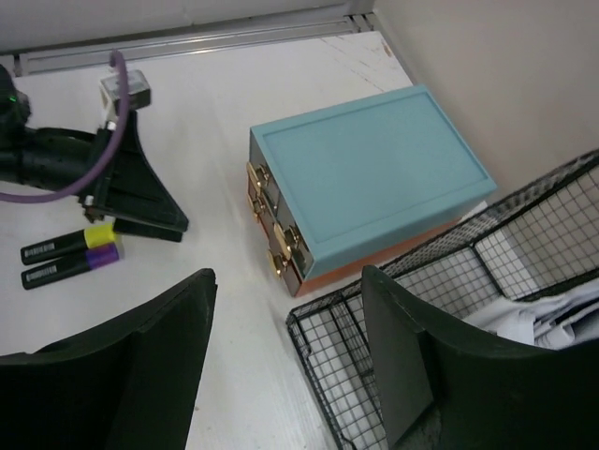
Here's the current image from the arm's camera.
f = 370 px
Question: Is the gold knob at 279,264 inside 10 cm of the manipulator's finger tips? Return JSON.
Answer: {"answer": false}

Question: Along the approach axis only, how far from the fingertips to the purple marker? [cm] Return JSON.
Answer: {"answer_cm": 16.5}

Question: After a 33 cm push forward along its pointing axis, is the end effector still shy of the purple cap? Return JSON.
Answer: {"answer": false}

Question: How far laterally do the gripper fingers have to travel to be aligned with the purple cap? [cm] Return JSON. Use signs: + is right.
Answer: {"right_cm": -23.2}

